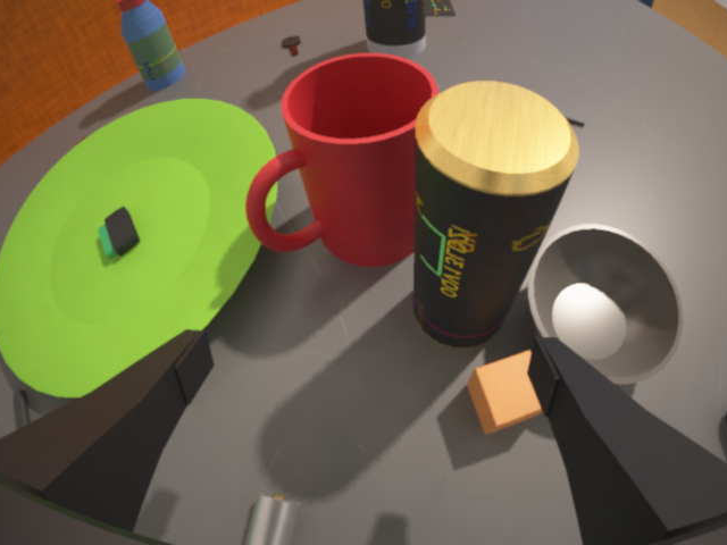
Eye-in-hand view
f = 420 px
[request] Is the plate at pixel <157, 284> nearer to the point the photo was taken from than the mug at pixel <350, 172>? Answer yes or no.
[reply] no
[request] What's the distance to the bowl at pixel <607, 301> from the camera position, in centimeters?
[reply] ~21.9 centimeters
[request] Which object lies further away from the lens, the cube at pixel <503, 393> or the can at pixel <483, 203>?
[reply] the cube
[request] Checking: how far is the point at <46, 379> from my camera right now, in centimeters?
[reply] ~20.9 centimeters
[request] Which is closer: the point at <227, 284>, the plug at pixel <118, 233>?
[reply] the point at <227, 284>
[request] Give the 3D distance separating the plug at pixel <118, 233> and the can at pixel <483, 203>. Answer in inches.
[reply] ~10.4 inches
